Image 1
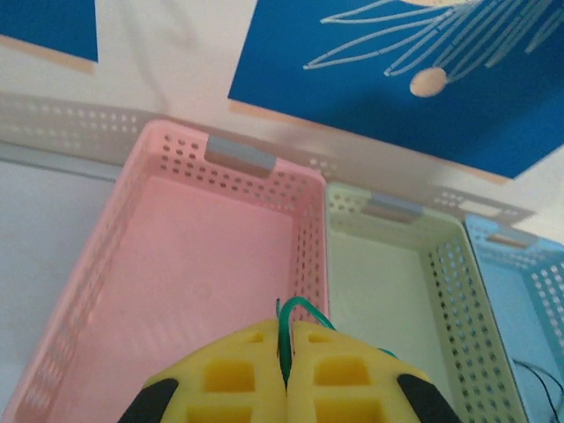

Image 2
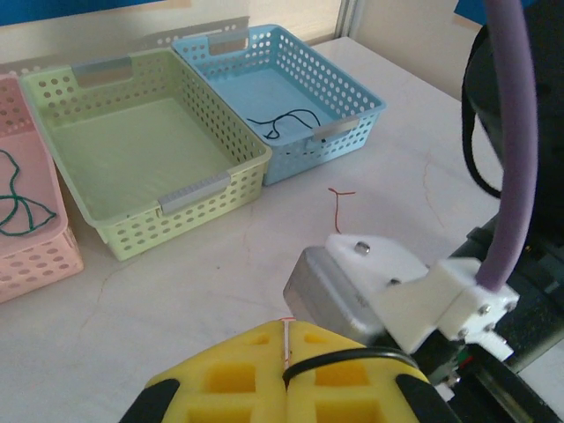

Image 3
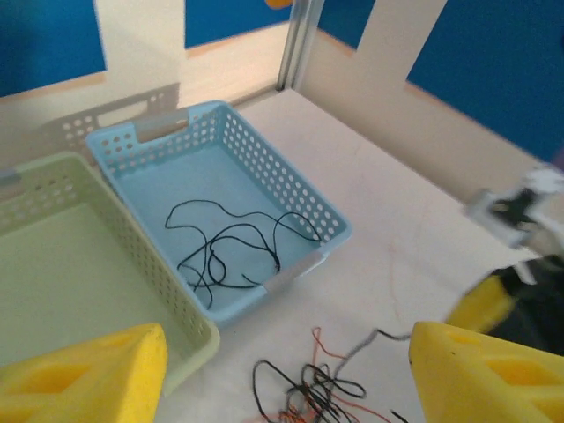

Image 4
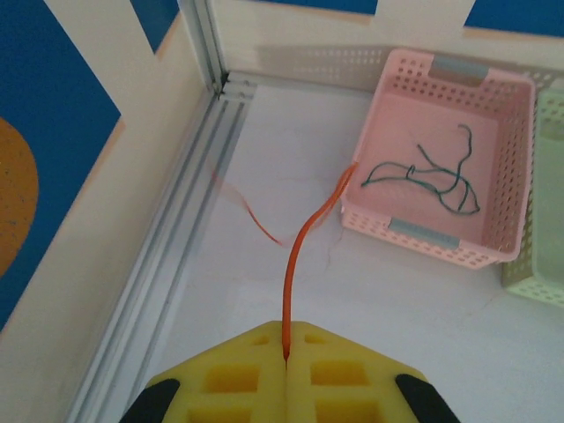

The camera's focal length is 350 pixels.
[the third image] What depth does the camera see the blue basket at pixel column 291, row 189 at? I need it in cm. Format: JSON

{"estimate_cm": 49.1}

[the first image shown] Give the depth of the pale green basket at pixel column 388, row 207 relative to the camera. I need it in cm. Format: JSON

{"estimate_cm": 43.3}

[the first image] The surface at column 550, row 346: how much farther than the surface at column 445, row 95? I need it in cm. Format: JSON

{"estimate_cm": 13.8}

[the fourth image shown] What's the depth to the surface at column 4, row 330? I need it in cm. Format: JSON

{"estimate_cm": 32.4}

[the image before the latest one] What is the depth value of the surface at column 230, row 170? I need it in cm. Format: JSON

{"estimate_cm": 55.0}

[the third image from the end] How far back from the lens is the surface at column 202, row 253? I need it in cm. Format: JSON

{"estimate_cm": 40.2}

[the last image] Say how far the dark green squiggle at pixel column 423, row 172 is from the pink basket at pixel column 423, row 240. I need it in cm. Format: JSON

{"estimate_cm": 14.2}

